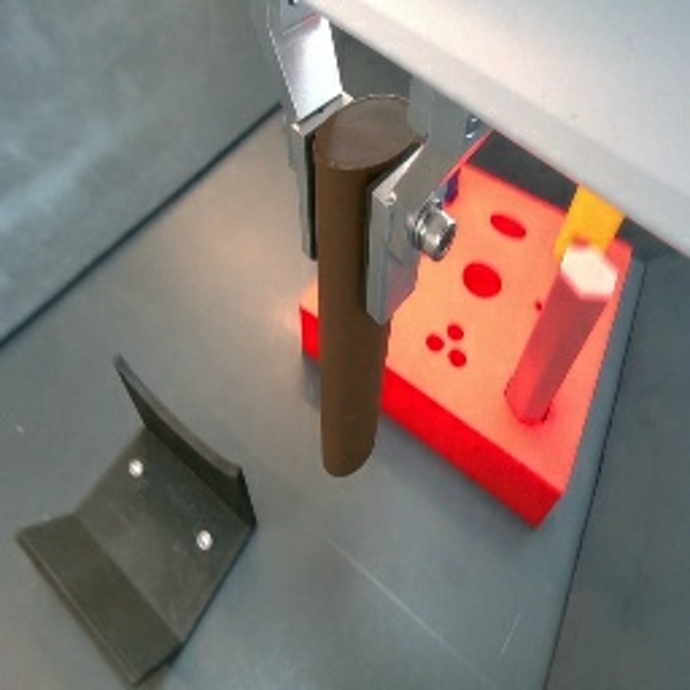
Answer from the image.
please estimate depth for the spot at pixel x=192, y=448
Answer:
approx. 29.1 centimeters
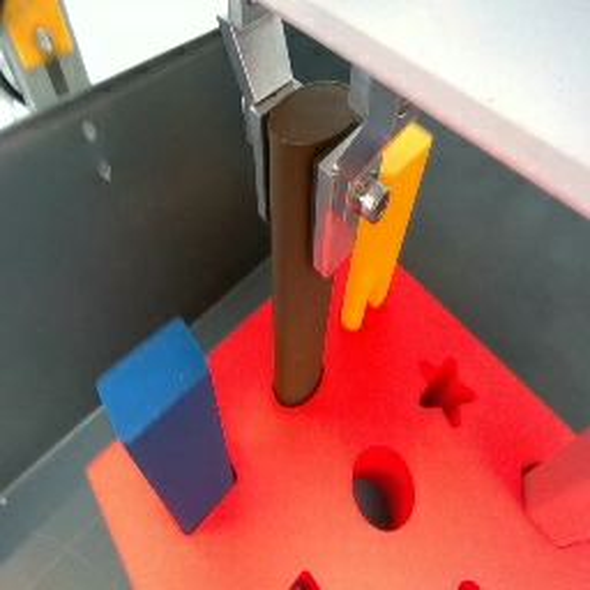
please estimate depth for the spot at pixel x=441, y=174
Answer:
approx. 30.8 centimeters
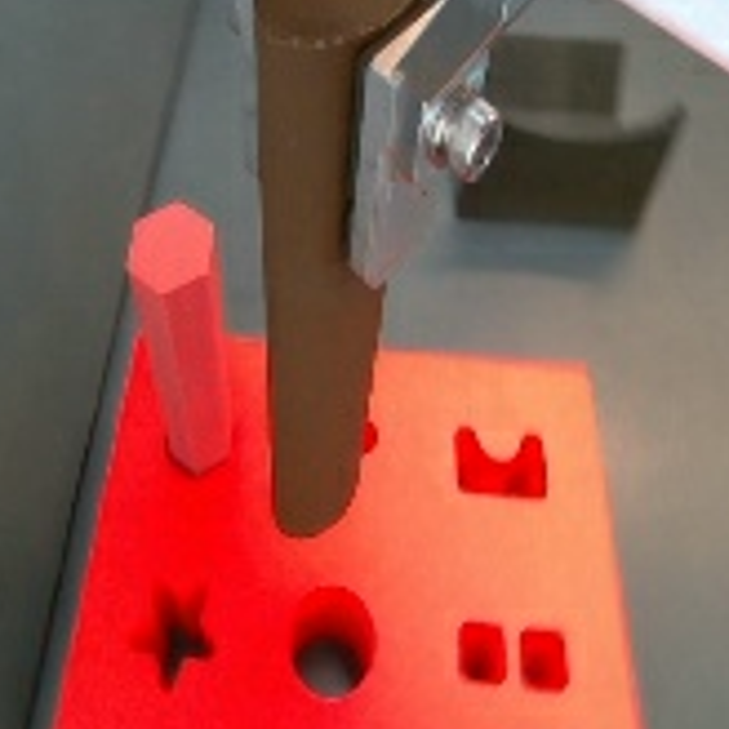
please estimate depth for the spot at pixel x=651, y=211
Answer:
approx. 48.2 centimeters
